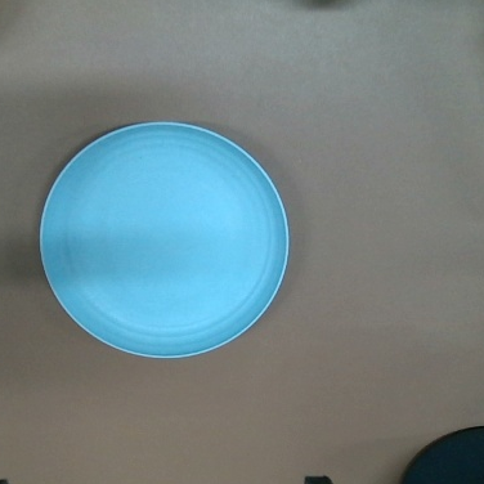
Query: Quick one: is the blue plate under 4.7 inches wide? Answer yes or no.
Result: No.
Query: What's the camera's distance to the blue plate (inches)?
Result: 16.4 inches.
